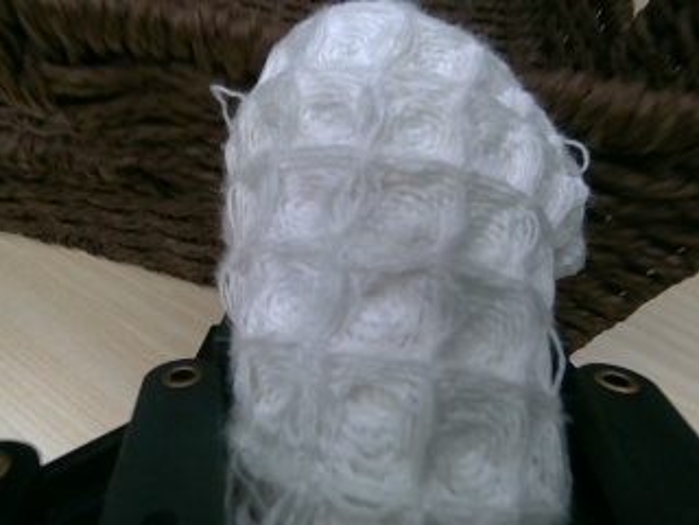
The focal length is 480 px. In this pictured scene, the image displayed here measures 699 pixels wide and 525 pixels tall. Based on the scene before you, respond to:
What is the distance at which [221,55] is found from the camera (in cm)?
8.2

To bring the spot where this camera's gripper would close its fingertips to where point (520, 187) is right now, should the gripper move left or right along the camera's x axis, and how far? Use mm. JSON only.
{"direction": "right", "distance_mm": 22}

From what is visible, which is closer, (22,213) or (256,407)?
(256,407)

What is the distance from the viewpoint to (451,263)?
0.063 meters

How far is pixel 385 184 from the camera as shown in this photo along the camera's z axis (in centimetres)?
6.4

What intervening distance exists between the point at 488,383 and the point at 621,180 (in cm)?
4.3

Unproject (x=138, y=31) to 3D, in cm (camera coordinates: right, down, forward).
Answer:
(-3.7, -4.1, 8.1)

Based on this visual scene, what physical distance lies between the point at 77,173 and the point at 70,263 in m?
0.068

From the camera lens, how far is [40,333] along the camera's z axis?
0.173 m

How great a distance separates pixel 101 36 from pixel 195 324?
0.118 m

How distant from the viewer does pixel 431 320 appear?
0.203 ft

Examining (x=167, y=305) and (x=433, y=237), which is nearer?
(x=433, y=237)

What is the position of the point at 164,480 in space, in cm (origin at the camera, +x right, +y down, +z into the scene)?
(-2.2, 2.5, 5.4)

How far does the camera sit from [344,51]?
6.7 cm

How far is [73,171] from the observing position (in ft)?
0.441

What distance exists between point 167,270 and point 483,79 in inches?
5.80

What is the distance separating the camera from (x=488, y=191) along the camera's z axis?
65 millimetres

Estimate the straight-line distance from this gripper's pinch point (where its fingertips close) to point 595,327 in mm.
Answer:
76

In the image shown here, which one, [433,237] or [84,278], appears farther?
[84,278]

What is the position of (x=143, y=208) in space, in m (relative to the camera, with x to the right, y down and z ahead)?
(-0.066, -0.017, 0.147)

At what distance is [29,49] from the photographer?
88 mm

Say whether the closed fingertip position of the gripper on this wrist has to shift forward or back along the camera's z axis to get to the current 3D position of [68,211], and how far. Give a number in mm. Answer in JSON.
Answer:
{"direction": "forward", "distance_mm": 49}

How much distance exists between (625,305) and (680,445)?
7.1cm

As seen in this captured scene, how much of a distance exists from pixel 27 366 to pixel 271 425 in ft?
0.496

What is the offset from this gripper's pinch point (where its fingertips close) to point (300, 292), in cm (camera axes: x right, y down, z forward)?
(-0.9, -0.3, -4.9)
